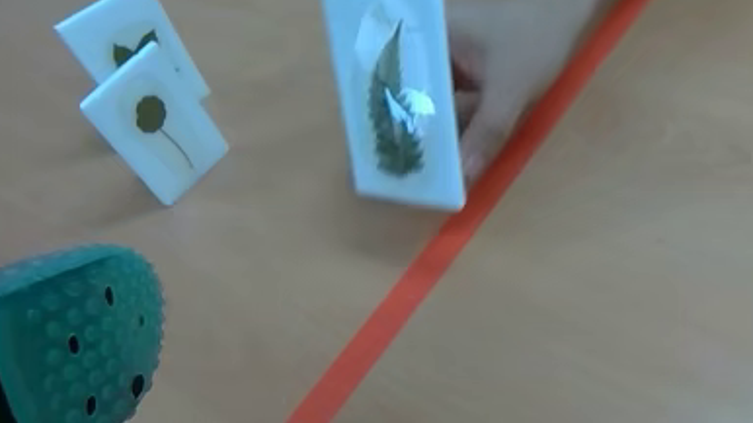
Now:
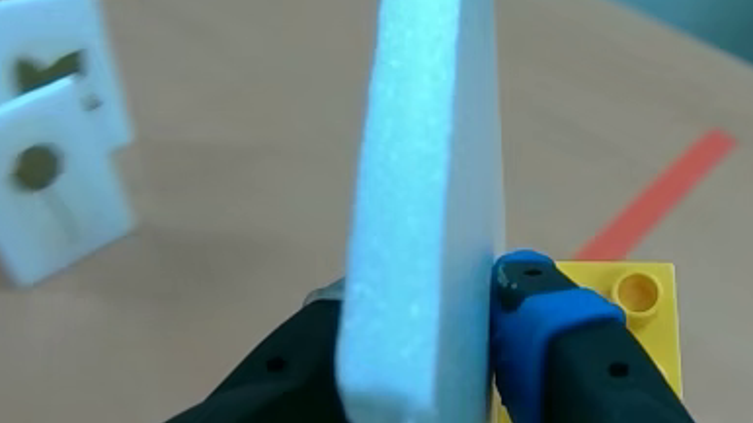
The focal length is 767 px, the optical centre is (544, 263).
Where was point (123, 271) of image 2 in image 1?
[231, 179]
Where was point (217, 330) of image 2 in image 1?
[305, 197]
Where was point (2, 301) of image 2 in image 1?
[158, 218]
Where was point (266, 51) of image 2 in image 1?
out of view
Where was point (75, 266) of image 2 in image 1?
[197, 184]
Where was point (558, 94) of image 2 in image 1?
out of view
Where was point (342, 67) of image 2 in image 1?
out of view
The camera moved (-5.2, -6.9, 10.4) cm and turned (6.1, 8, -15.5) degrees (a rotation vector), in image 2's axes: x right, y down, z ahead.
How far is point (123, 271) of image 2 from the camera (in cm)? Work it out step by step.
In image 1: (231, 179)
Lens distortion: small
Corrected for the turn = (231, 179) rotated by (-6.1, -8, 15.5) degrees = (129, 157)
Shift in y = 157 − 271 = -114 px
Pixels from centre = 157 − 263 = -106 px
Depth = (focal length × move down − pixels from centre × move ahead) ÷ shift = (767 × (-6.9) − (-106) × 10.4) ÷ (-114) = (-5292.3 − (-1102.4)) ÷ (-114) = -4189.9 ÷ (-114) = 36.8 cm
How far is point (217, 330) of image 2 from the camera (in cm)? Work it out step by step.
In image 1: (305, 197)
Lens distortion: small
Corrected for the turn = (305, 197) rotated by (-6.1, -8, 15.5) degrees = (202, 198)
Shift in y = 198 − 330 = -132 px
Pixels from centre = 198 − 263 = -65 px
Depth = (focal length × move down − pixels from centre × move ahead) ÷ shift = (767 × (-6.9) − (-65) × 10.4) ÷ (-132) = (-5292.3 − (-676)) ÷ (-132) = -4616.3 ÷ (-132) = 35.0 cm
